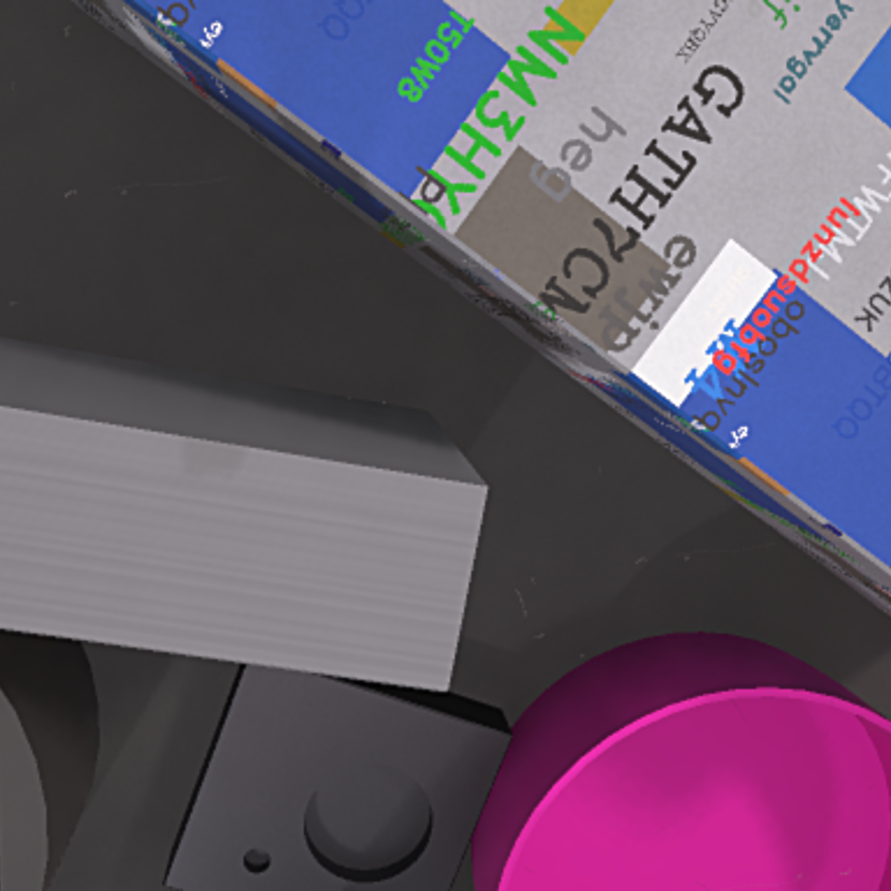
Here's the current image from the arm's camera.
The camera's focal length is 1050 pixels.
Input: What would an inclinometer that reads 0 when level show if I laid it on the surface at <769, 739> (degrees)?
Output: 0
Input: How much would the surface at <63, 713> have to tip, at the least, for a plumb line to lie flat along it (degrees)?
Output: 0
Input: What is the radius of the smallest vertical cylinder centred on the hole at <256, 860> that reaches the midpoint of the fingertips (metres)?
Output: 0.08
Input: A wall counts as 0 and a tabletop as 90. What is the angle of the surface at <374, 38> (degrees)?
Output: 90
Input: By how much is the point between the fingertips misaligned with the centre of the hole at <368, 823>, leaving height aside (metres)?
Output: 0.06
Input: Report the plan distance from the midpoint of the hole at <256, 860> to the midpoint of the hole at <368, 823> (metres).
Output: 0.03
